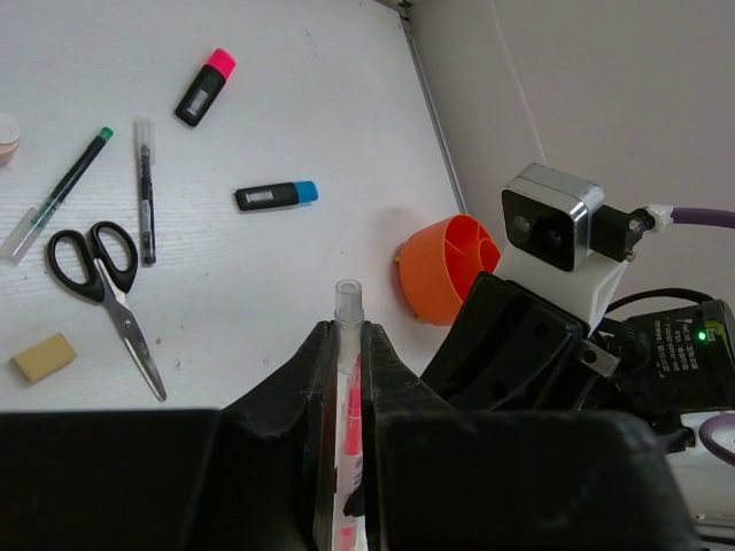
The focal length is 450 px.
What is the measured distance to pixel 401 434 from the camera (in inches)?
1.31

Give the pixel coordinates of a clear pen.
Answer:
(348,308)

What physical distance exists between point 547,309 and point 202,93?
1.366 feet

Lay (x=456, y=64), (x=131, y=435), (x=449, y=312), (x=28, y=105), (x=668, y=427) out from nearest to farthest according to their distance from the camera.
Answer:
1. (x=131, y=435)
2. (x=668, y=427)
3. (x=28, y=105)
4. (x=449, y=312)
5. (x=456, y=64)

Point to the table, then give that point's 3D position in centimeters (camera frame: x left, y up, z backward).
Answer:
(288,68), at (10.7, 27.8, -58.1)

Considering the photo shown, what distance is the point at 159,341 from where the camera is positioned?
0.384 meters

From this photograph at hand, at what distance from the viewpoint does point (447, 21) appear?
84.3cm

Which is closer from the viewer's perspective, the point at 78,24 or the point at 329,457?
the point at 329,457

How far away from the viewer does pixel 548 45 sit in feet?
2.409

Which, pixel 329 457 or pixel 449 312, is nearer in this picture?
pixel 329 457

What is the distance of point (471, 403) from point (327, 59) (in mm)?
592

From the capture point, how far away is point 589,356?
0.202 meters

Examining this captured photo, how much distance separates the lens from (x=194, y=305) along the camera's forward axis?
0.414m

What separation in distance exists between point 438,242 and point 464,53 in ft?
1.526

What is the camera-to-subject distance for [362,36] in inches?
28.44

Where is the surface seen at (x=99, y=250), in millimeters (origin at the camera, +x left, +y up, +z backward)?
(220, 25, -361)

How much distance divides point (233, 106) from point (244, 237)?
6.10 inches

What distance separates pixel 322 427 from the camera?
7.9cm

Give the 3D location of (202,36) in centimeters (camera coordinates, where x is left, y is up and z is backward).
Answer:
(18.7, 27.4, -49.6)
